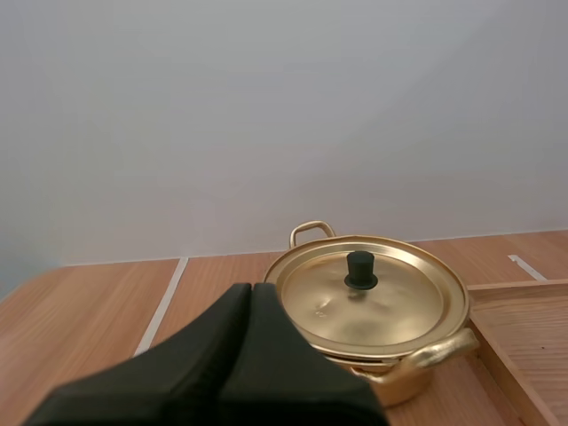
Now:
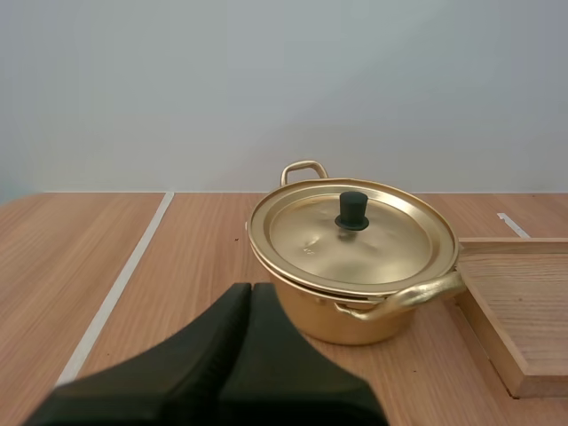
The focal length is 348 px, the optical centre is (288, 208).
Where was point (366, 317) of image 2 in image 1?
[383, 380]
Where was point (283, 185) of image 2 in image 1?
[292, 246]
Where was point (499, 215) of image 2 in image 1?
[510, 257]
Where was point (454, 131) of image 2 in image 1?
[454, 179]
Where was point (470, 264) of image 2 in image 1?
[487, 313]
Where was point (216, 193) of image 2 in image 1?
[228, 256]
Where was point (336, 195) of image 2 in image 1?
[345, 253]
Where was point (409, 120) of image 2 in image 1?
[409, 172]
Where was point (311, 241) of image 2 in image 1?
[322, 304]
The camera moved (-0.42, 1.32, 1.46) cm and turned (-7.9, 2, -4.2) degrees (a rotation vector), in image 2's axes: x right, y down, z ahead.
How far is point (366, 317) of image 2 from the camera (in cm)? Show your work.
Match in image 1: (383, 380)
Lens distortion: small
Without the rotation = (383, 380) rotated by (7.9, -2, 4.2) degrees = (355, 328)
Shift in x = 355 - 366 = -11 px
Pixels from centre = 355 - 288 = 67 px
Depth = (focal length * move right - pixels from centre * move ahead) / shift = (348 * (-0.42) - 67 * 1.46) / (-11) = (-146.16 - 97.82) / (-11) = -243.98 / (-11) = 22.2 cm
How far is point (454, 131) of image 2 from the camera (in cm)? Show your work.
Match in image 1: (454, 179)
Lens distortion: small
Without the rotation = (454, 179) rotated by (7.9, -2, 4.2) degrees = (446, 143)
Shift in y = 143 - 131 = 12 px
Pixels from centre = 143 - 208 = -65 px
Depth = (focal length * move down - pixels from centre * move ahead) / shift = (348 * 1.32 - (-65) * 1.46) / 12 = (459.36 - (-94.9)) / 12 = 554.26 / 12 = 46.2 cm
